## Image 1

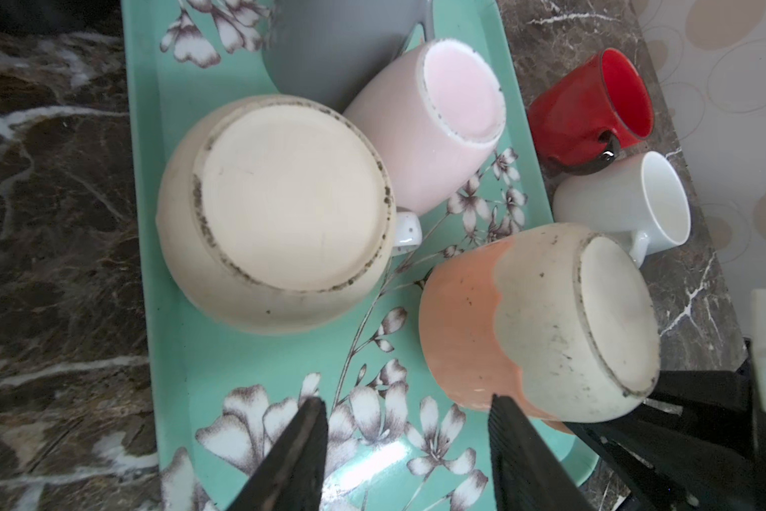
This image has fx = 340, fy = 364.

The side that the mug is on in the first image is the right.
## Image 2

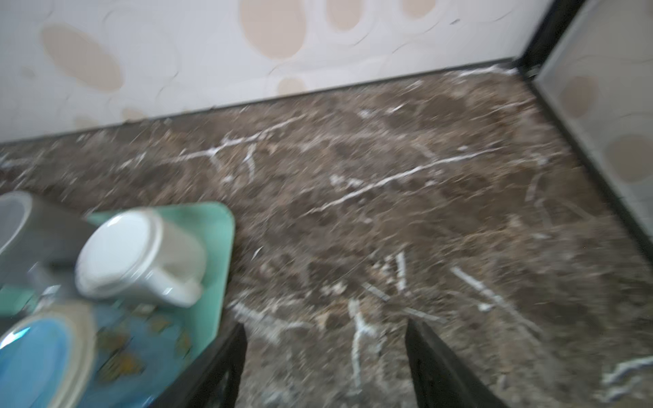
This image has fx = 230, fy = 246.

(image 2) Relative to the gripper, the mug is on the left.
